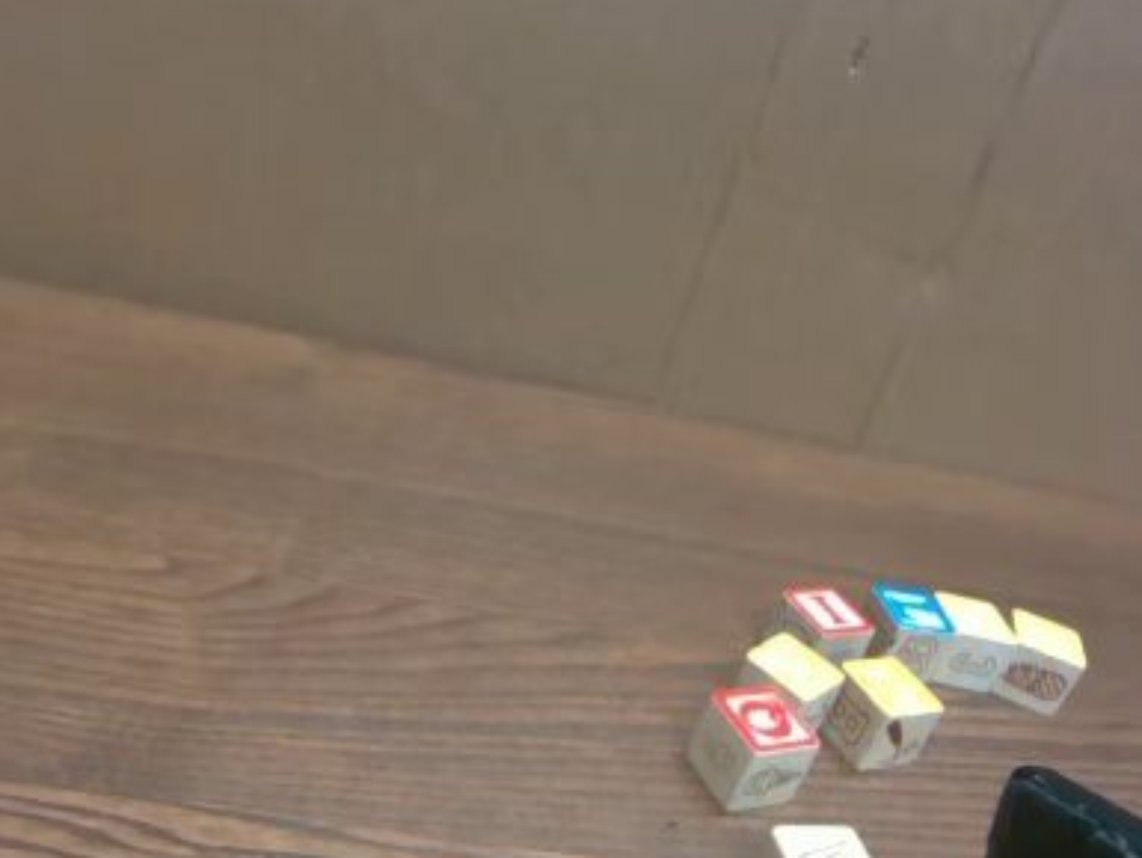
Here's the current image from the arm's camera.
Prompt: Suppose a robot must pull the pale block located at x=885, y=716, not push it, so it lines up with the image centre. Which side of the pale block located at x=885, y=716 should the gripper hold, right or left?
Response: left

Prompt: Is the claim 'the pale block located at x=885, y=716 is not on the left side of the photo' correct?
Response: yes

